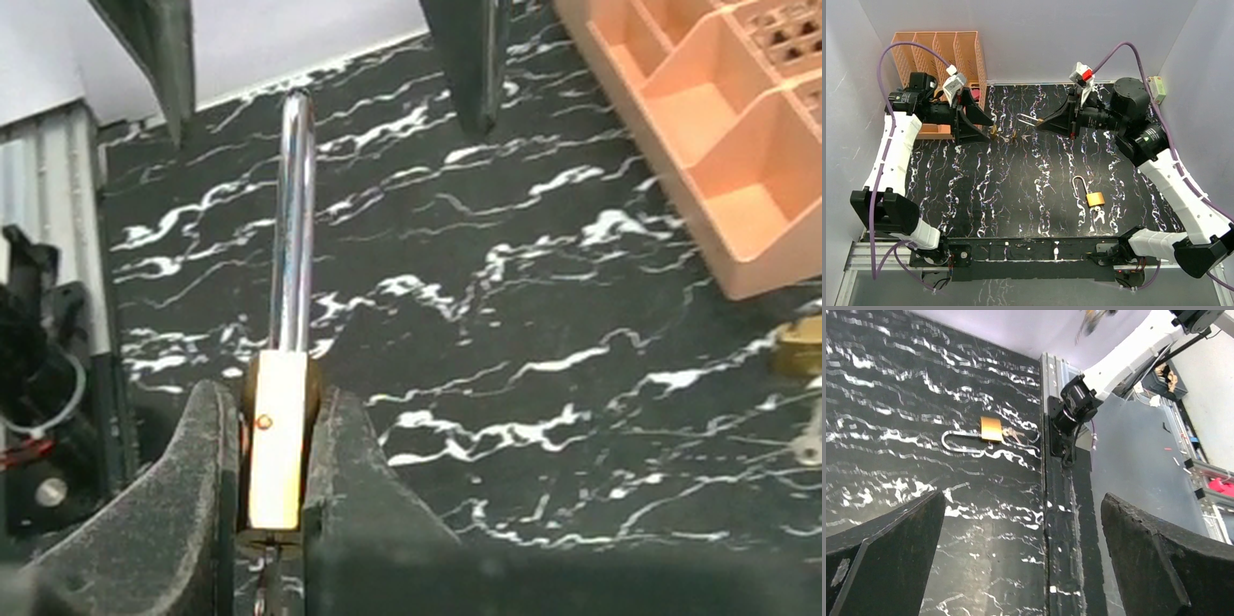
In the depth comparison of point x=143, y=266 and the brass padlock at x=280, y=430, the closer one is the brass padlock at x=280, y=430.
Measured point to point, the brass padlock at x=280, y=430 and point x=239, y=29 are 0.738 m apart.
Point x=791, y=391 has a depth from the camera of 0.569 m.
